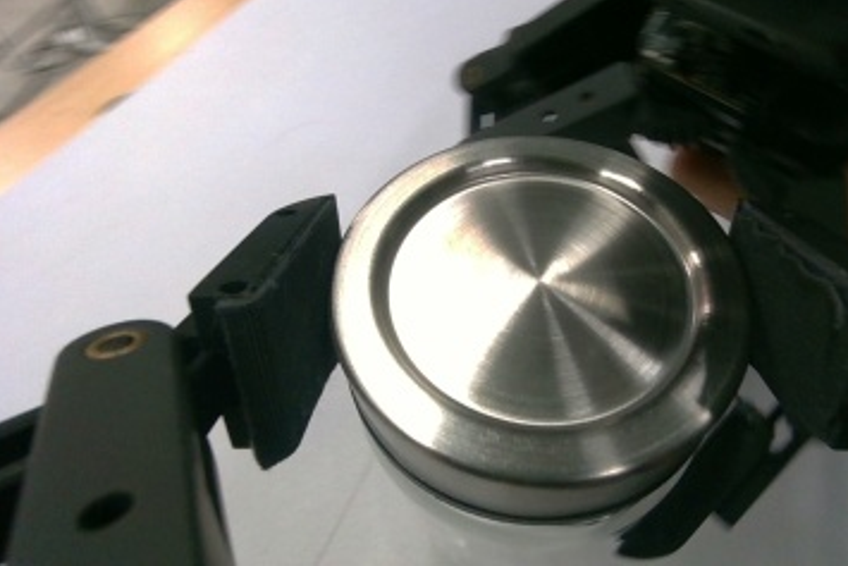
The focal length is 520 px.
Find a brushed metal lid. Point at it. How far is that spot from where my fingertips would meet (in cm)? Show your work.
Where the fingertips would meet: at (524, 257), depth ≈ 10.8 cm
Brushed metal lid: at (541, 309), depth ≈ 8.2 cm
Ahead = object depth - fingertip depth = 8.2 - 10.8 = -2.6 cm
Right of the fingertips ≈ 0.1 cm
Down from the fingertips ≈ 0.9 cm
Straight-line distance = sqrt(ahead^2 + right^2 + down^2) = sqrt((-2.6)^2 + 0.1^2 + 0.9^2) = 2.8 cm
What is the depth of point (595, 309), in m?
0.082
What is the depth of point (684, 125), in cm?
12.1
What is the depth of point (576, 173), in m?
0.095
